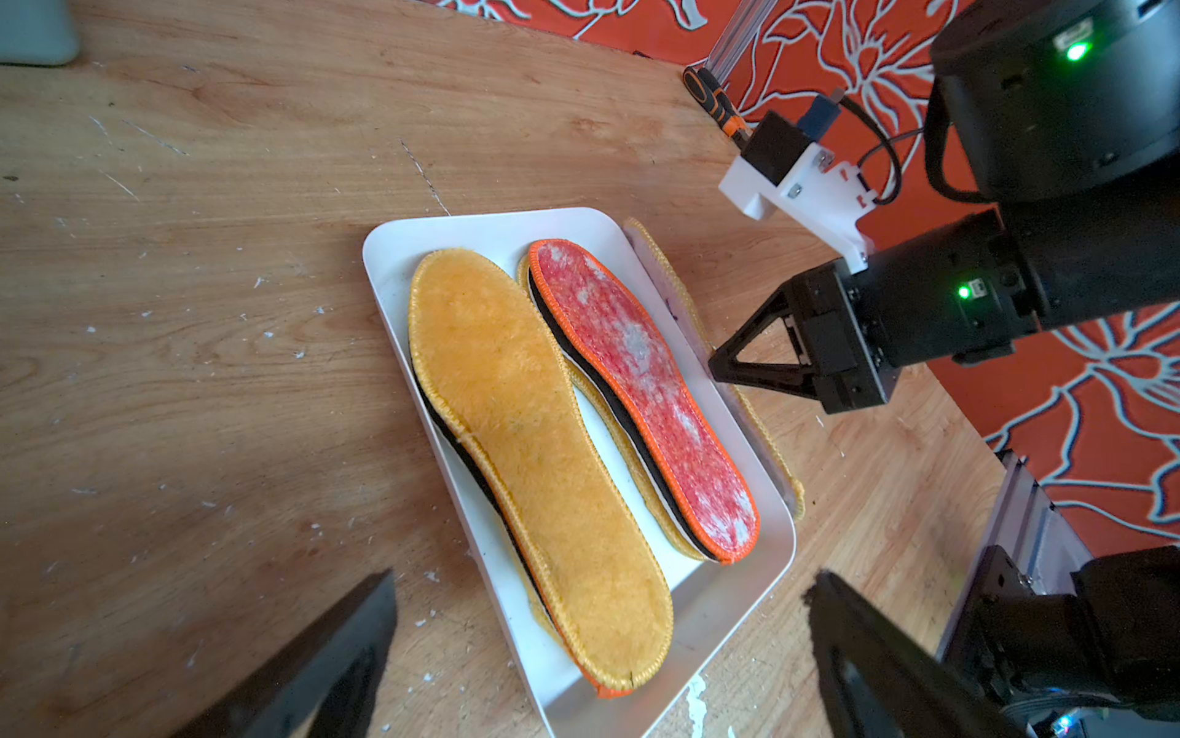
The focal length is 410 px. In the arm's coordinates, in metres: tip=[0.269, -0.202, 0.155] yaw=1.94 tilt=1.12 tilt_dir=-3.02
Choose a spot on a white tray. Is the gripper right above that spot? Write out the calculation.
White tray: at (392, 251)
Spot straight below the gripper: (467, 625)
Gap right in the image ≈ -0.079 m
Gap up in the image ≈ 0.170 m
Image right, in the arm's axes = (cos(yaw), sin(yaw)) = (cos(1.94), sin(1.94)) = (-0.361, 0.933)
Image up, in the arm's axes = (-sin(yaw), cos(yaw)) = (-0.933, -0.361)
Move = gap right × image right + gap up × image up = -0.079 × (-0.361, 0.933) + 0.170 × (-0.933, -0.361) = (-0.130, -0.135) m
Target = tip + move = (0.269, -0.202) + (-0.130, -0.135) = (0.139, -0.337) m
Distance to move = √((-0.130)² + (-0.135)²) = 0.187 m
Lined up (within 0.02 m)? 0.187 ≥ 0.02, so no
